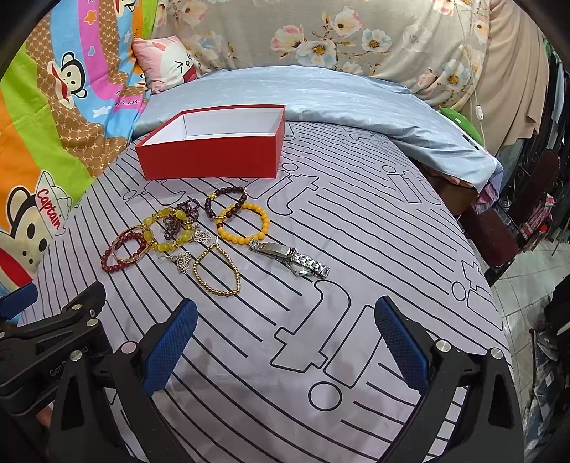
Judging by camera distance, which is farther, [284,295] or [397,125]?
[397,125]

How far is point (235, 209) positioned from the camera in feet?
0.831

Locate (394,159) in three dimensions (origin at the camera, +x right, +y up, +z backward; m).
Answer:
(0.217, 0.162, -0.384)

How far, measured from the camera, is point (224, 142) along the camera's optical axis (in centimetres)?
26.6

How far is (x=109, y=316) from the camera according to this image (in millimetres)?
163

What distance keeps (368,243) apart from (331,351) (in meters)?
0.128

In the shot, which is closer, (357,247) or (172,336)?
(172,336)

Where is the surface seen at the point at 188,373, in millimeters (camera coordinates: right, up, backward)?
(-78, -107, -140)

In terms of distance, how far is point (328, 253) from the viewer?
227mm

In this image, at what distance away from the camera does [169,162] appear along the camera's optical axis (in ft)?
0.946

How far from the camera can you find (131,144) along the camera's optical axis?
430mm

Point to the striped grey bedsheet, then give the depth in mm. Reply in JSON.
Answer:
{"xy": [356, 231], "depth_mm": 247}

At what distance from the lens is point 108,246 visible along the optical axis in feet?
0.723

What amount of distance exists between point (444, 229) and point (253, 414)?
31.3 cm

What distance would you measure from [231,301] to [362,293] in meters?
0.122

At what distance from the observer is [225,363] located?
0.150 m

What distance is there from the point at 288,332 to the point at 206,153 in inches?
9.89

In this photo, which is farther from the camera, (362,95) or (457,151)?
(362,95)
